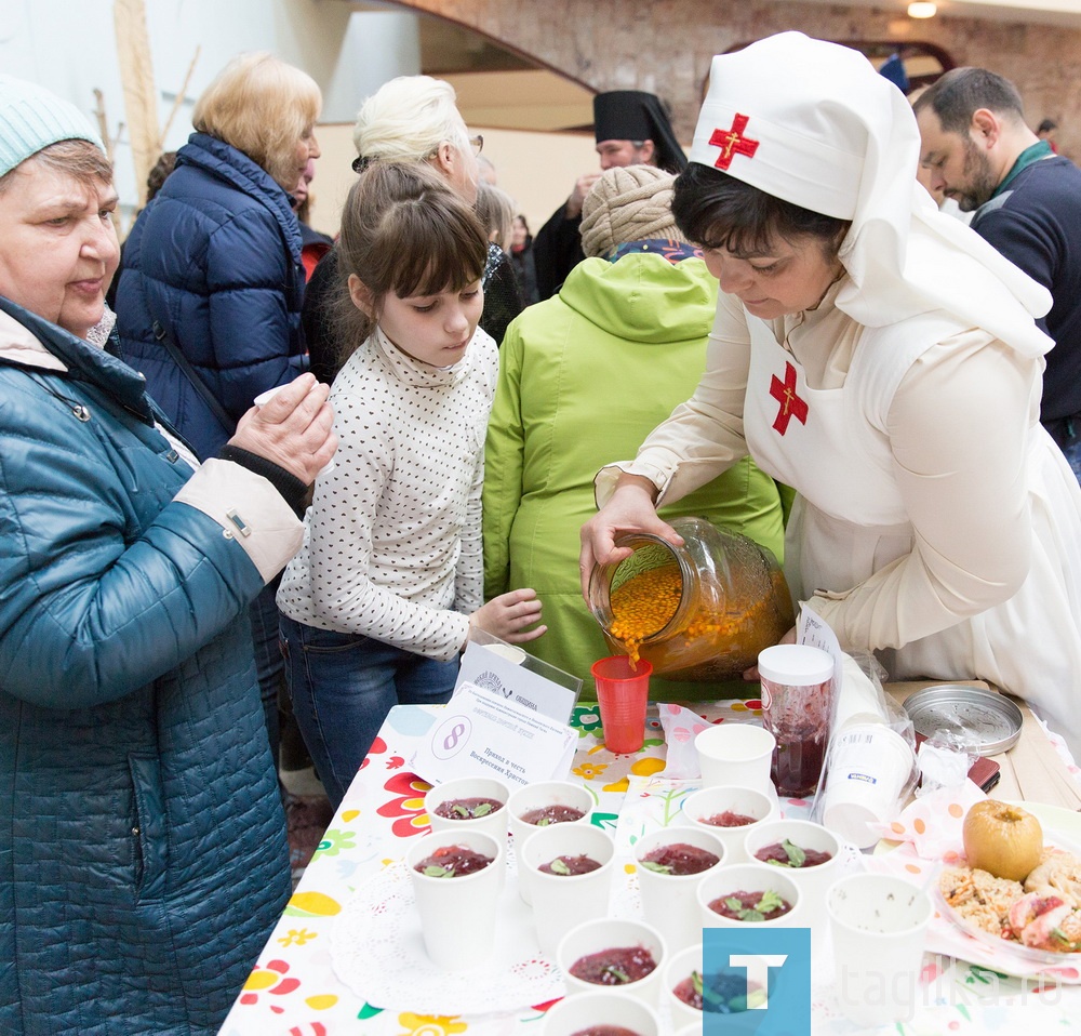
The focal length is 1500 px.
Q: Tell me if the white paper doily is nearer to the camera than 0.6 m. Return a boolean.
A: false
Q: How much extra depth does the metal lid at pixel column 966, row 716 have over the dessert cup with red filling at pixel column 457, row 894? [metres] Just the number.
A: 0.31
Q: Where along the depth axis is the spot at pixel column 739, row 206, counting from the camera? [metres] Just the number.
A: 1.29
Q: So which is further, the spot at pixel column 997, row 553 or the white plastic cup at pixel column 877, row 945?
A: spot at pixel column 997, row 553
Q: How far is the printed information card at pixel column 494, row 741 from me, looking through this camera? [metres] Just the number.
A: 1.33
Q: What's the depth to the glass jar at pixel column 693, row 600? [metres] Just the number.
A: 1.39
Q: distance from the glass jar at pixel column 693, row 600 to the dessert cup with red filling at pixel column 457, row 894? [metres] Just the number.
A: 0.42
